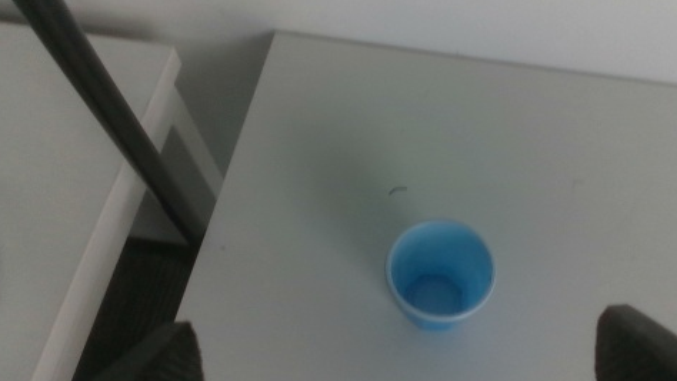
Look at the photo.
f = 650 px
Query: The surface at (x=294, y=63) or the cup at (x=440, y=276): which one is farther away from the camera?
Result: The surface at (x=294, y=63)
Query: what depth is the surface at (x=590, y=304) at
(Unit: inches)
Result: 19.1 inches
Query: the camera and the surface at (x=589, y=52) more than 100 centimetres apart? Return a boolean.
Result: False
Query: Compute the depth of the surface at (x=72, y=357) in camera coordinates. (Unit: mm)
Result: 528 millimetres
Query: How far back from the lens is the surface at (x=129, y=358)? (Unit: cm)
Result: 10.3 centimetres
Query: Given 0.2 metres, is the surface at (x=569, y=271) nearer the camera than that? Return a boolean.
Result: False
